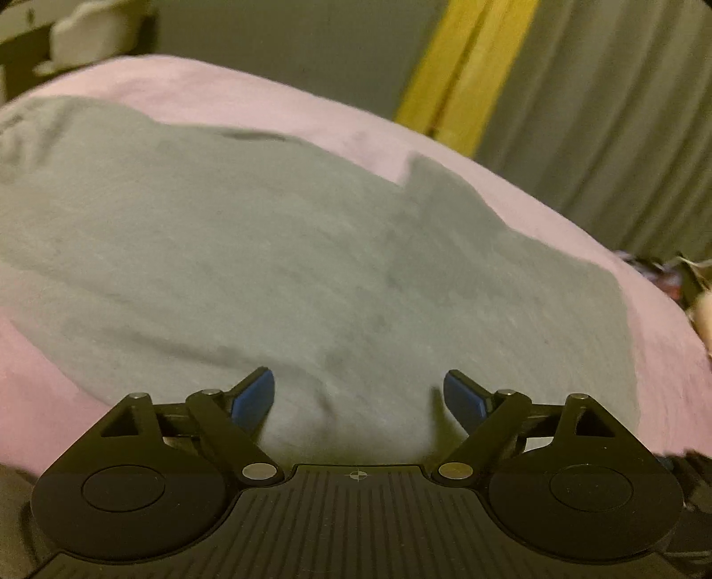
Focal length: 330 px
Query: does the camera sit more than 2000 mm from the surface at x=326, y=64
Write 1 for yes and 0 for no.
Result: 0
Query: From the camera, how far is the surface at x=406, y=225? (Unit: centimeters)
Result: 25.9
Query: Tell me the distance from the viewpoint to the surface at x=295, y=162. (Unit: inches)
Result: 9.6
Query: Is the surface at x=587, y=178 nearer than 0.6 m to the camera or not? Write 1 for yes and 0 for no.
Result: 0
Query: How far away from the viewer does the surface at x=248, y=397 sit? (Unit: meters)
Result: 0.115
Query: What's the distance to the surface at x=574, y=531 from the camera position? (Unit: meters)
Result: 0.039
